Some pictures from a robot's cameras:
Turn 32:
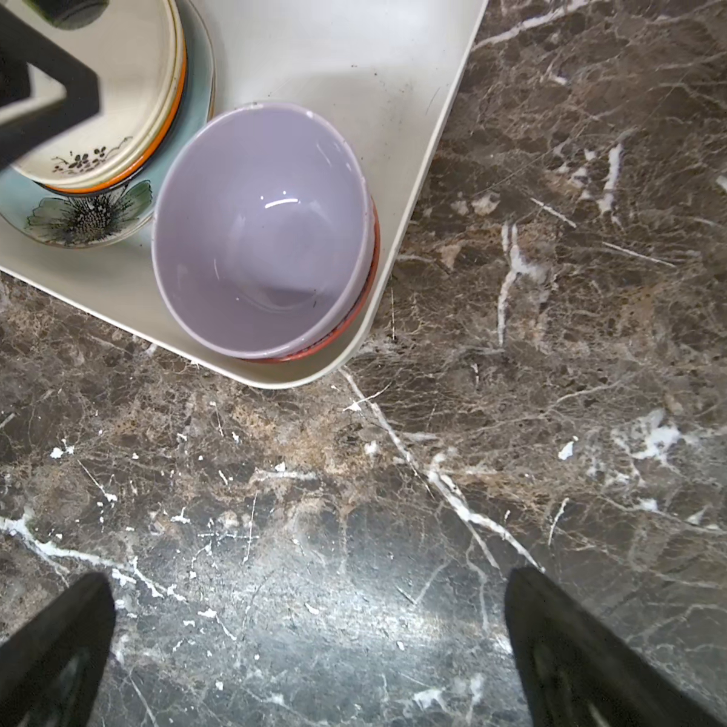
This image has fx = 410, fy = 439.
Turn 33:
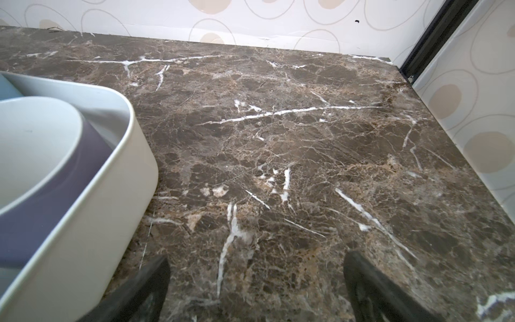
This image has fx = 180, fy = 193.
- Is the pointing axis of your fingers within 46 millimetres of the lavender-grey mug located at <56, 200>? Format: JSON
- {"value": false}
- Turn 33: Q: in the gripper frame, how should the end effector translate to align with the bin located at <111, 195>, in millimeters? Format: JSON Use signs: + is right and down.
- {"right_mm": -90, "down_mm": -18}
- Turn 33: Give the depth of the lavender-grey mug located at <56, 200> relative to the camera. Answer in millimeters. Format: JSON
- {"value_mm": 91}
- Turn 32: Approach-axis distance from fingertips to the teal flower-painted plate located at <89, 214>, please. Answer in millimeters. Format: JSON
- {"value_mm": 253}
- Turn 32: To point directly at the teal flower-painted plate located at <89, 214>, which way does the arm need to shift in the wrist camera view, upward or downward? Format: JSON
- {"value": "up"}
